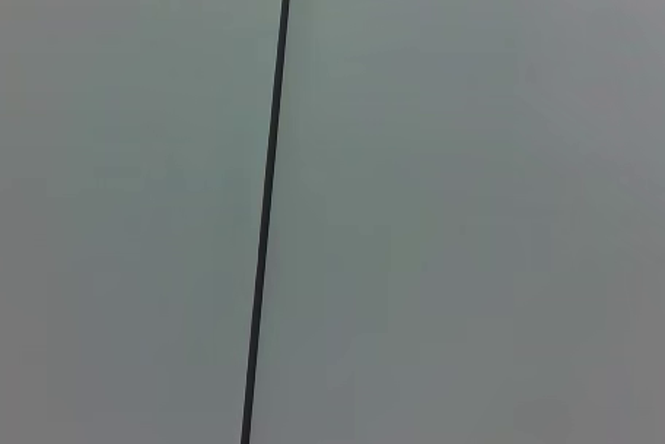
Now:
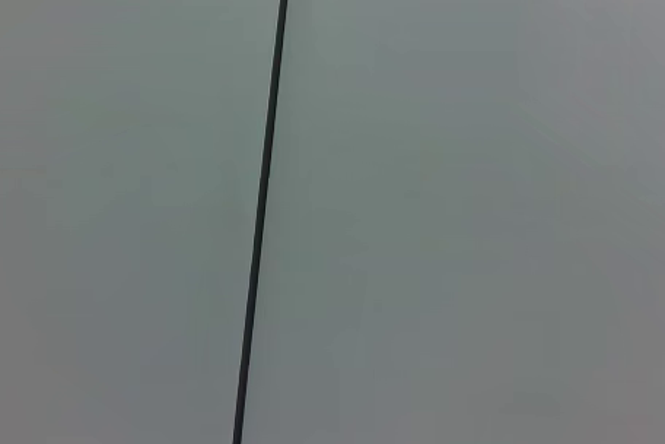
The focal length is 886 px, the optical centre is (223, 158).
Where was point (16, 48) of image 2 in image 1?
[21, 70]
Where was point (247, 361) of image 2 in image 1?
[253, 372]
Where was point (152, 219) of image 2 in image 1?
[156, 234]
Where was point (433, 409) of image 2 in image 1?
[438, 418]
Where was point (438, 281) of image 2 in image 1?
[440, 290]
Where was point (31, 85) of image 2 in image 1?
[36, 105]
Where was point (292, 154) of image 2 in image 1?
[294, 167]
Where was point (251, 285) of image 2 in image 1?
[256, 297]
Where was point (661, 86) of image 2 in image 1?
[659, 94]
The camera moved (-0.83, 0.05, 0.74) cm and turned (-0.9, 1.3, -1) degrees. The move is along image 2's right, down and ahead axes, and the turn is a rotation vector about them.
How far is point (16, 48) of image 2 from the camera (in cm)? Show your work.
Match in image 1: (21, 70)
Lens distortion: small
Without the rotation = (21, 70) rotated by (0.9, -1.3, 1) degrees = (1, 52)
Parallax in x = 1 - 16 = -15 px
Pixels from centre = 1 - 223 = -222 px
Depth = (focal length × move right - pixels from centre × move ahead) / parallax = (886 × (-0.83) - (-222) × 0.74) / (-15) = (-735.38 - (-164.28)) / (-15) = -571.1 / (-15) = 38.1 cm
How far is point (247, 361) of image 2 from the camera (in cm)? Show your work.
Match in image 1: (253, 372)
Lens distortion: small
Without the rotation = (253, 372) rotated by (0.9, -1.3, 1) degrees = (229, 358)
Parallax in x = 229 - 247 = -18 px
Pixels from centre = 229 - 223 = 6 px
Depth = (focal length × move right - pixels from centre × move ahead) / parallax = (886 × (-0.83) - 6 × 0.74) / (-18) = (-735.38 - 4.44) / (-18) = -739.82 / (-18) = 41.1 cm
